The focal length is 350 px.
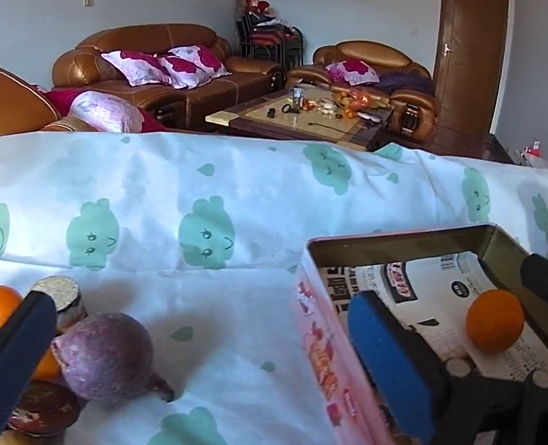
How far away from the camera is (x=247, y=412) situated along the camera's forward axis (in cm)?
16.6

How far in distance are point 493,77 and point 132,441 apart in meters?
4.754

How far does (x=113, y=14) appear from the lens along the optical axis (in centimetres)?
232.6

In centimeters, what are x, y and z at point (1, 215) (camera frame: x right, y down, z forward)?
(-22.5, -0.1, 22.8)

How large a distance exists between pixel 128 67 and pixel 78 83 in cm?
36.2

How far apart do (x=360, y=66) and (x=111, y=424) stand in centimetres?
373.9

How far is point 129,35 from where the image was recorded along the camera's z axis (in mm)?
2320

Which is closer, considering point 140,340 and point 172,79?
point 140,340

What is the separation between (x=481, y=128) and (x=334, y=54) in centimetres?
211.6

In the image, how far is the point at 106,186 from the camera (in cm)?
26.7

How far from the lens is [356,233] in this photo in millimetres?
303

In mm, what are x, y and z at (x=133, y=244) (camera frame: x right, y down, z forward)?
(-107, 18, 256)

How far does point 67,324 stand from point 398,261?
24.2 centimetres

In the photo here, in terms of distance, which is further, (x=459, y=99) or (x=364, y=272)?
(x=459, y=99)

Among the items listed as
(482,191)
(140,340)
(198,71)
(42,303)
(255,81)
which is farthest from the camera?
(255,81)

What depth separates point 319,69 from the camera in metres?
3.404

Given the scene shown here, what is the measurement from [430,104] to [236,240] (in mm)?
3322

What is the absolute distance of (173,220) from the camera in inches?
10.72

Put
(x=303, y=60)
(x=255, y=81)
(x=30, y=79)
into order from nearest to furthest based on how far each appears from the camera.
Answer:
1. (x=30, y=79)
2. (x=255, y=81)
3. (x=303, y=60)

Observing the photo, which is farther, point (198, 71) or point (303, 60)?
point (303, 60)

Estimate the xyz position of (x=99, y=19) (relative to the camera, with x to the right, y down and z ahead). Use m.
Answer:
(-1.338, -1.637, 2.216)

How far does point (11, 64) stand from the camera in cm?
166.4

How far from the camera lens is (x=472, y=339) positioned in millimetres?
213
